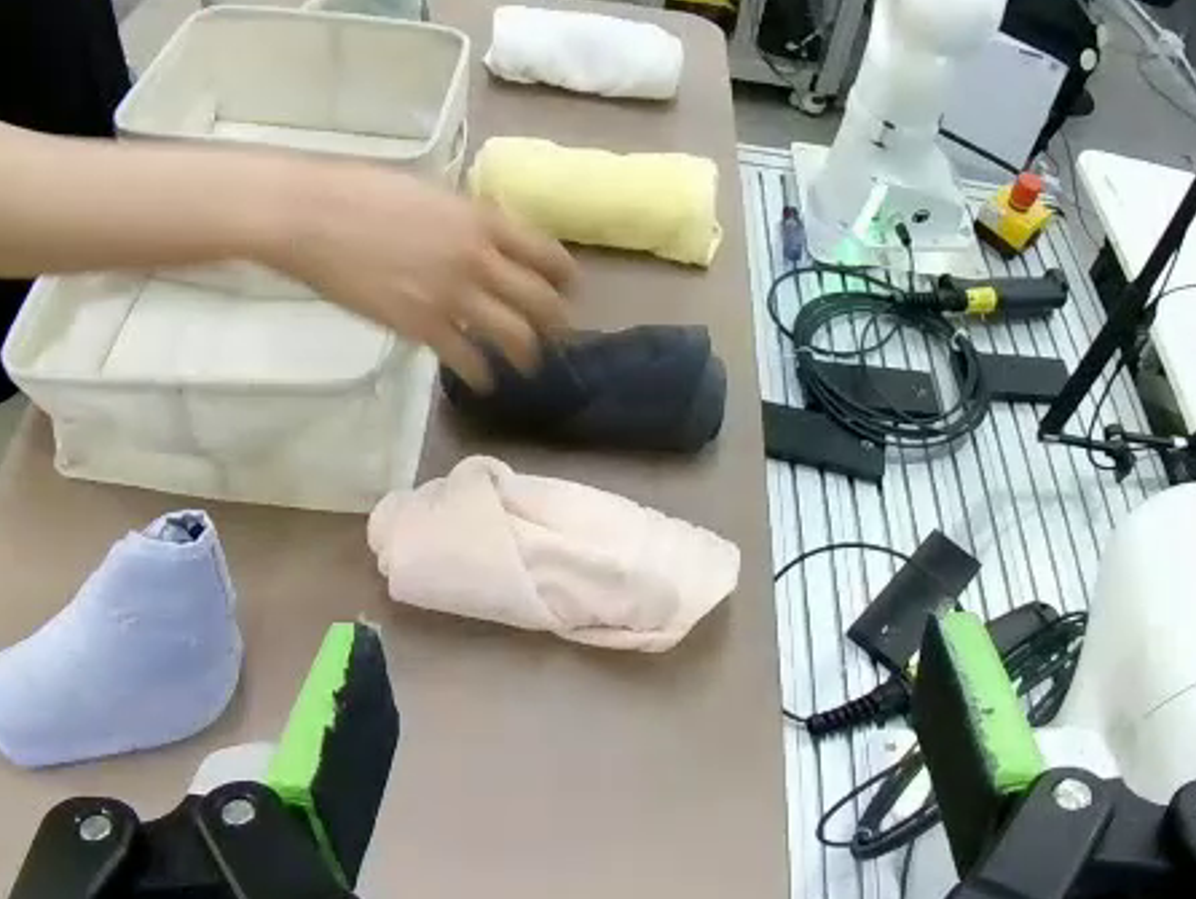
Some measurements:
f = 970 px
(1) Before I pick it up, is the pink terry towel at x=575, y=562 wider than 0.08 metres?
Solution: yes
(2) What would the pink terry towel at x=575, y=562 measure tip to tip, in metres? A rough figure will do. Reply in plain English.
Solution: Lengthwise, the pink terry towel at x=575, y=562 comes in at around 0.24 metres.
